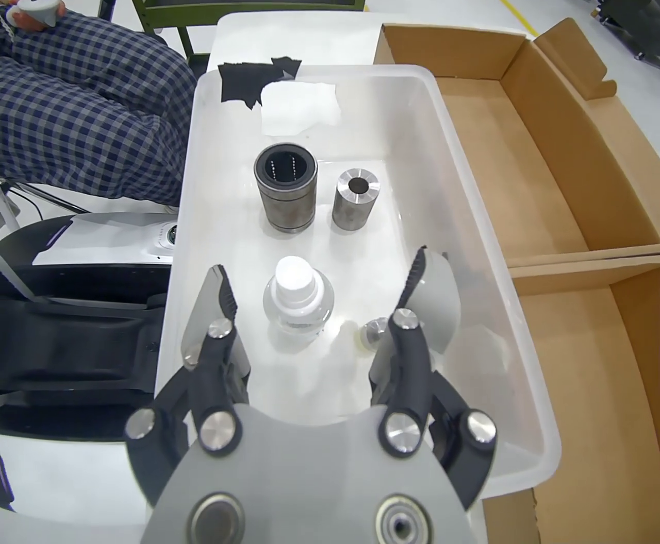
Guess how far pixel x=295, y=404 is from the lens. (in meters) ~0.201 m
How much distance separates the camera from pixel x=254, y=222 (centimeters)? ~25.7 cm
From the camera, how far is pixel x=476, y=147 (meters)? ~0.304 m
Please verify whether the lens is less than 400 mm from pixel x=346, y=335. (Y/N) Y
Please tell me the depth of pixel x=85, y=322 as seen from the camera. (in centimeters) ~48.5 cm
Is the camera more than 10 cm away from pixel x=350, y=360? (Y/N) Y
